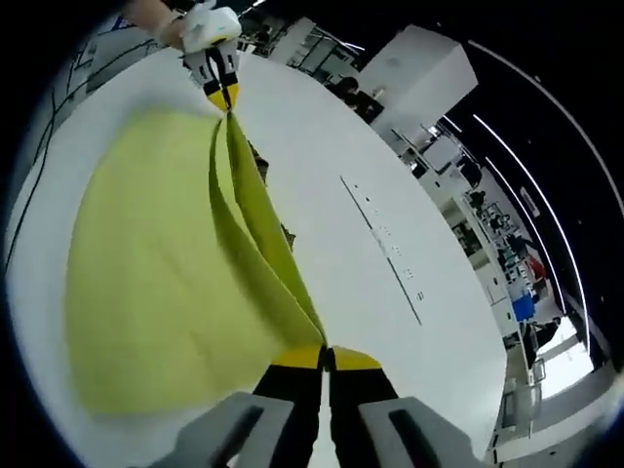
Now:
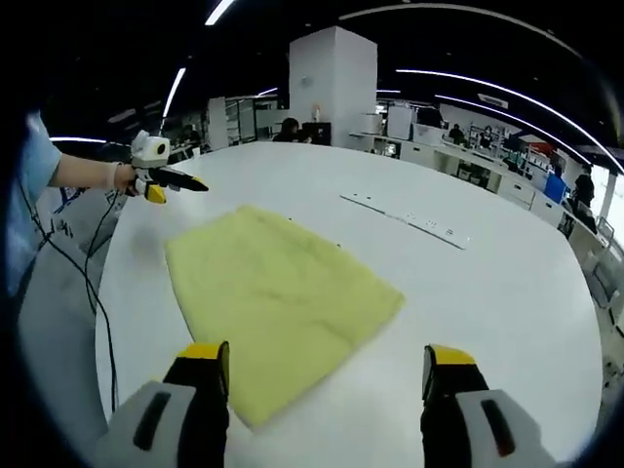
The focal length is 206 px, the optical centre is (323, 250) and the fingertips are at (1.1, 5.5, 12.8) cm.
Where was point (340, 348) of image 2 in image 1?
[202, 388]
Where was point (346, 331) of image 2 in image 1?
[221, 370]
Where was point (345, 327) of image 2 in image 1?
[224, 363]
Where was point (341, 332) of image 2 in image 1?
[214, 368]
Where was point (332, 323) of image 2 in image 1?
[212, 348]
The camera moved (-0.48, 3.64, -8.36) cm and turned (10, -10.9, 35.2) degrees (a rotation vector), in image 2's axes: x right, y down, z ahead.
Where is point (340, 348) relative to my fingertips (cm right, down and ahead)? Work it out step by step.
Match in image 1: (202, 388)
Lens distortion: too large to triangulate
Depth by eye ≈ 17.0 cm
Right of the camera ≈ 1.6 cm
Down from the camera ≈ 8.8 cm
From the fingertips = (right, down, depth) − fingertips = (1.6, 8.8, 17.0) − (1.1, 5.5, 12.8) = (0.5, 3.3, 4.2) cm
Between the fingers? no
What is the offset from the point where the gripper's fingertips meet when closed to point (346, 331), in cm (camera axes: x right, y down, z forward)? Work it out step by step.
Match in image 1: (221, 370)
Lens distortion: too large to triangulate
Depth by eye ≈ 18.4 cm
Right of the camera ≈ 2.2 cm
Down from the camera ≈ 7.7 cm
From the fingertips = (right, down, depth) − fingertips = (2.2, 7.7, 18.4) − (1.1, 5.5, 12.8) = (1.1, 2.2, 5.6) cm
Between the fingers? no
